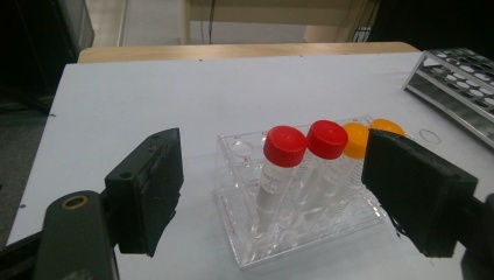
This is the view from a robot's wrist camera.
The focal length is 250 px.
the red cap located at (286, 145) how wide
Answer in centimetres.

About 1.9 centimetres.

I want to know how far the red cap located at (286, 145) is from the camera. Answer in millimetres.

About 124 millimetres.

